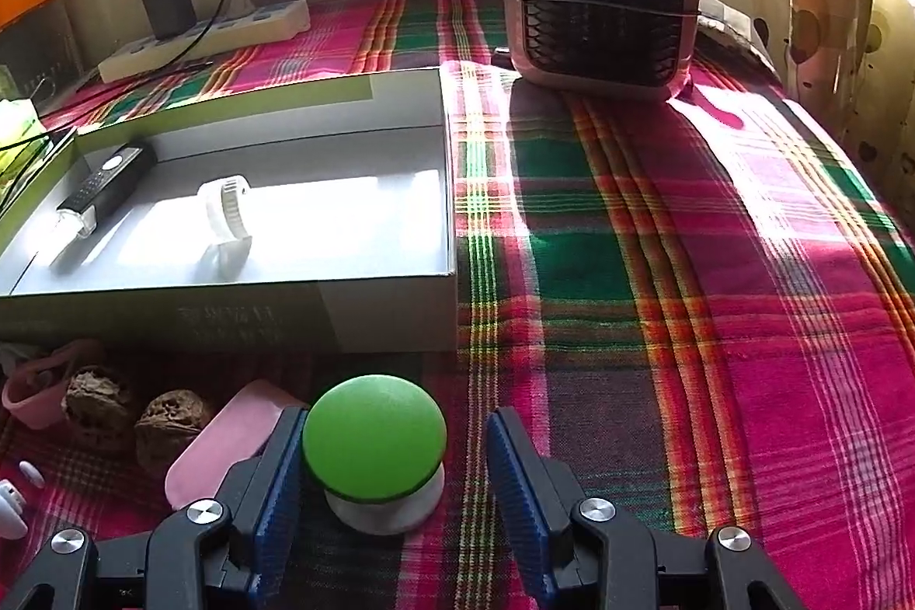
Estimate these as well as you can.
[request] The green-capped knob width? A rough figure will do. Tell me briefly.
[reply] About 3 cm.
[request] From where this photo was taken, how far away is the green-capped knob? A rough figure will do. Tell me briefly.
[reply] 11 cm, roughly.
